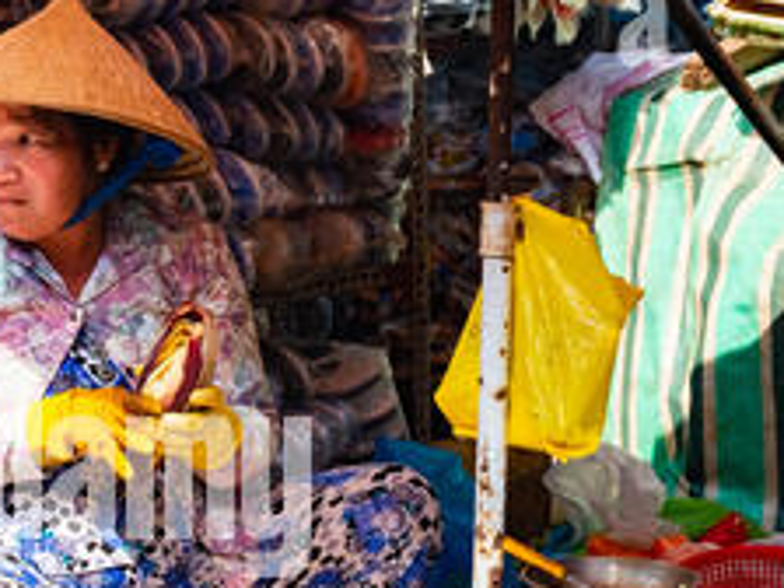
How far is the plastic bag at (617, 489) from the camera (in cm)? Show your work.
Edges: (549, 495), (667, 495)
Real size: about 32.3 cm
Apparent size = 667 - 549 = 118 px
Focal length: about 2110 px
Distance = focal length * real size / apparent size = 2110 * 32.3 / 118 = 577.6 cm
